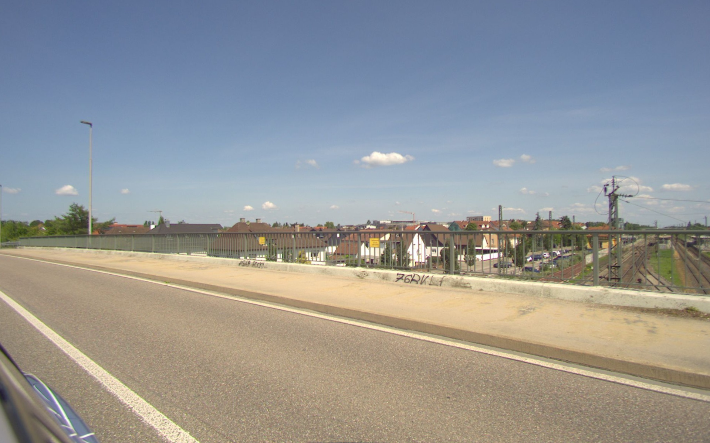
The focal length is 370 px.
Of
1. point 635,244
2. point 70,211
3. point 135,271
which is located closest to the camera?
point 635,244

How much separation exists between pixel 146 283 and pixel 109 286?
3.04 ft

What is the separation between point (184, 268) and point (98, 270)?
172 inches

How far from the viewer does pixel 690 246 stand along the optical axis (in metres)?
5.23

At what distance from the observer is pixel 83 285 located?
10199mm

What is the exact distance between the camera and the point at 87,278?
11.8m

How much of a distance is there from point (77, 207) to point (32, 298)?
3514 cm

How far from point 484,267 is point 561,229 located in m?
1.53

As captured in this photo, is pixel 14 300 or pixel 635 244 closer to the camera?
pixel 635 244

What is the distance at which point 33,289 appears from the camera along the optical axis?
9484 mm

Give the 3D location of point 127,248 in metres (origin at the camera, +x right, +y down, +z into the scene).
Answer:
(-11.61, 1.42, 19.31)

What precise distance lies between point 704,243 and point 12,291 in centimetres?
1407

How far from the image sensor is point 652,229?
5448 millimetres

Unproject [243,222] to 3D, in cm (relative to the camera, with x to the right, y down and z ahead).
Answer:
(-1671, 32, 5823)

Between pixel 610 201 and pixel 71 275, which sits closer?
pixel 71 275

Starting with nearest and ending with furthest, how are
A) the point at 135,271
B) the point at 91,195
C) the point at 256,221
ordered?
the point at 135,271 → the point at 91,195 → the point at 256,221

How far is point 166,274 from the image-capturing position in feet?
36.2

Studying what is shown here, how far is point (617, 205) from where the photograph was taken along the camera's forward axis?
20.0m

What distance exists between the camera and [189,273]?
36.2 ft

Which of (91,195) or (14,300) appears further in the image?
(91,195)

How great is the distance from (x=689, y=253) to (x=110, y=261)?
1958 cm

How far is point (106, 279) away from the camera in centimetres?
1134

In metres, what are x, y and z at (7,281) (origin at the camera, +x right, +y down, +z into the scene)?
(-10.59, 1.85, 11.43)
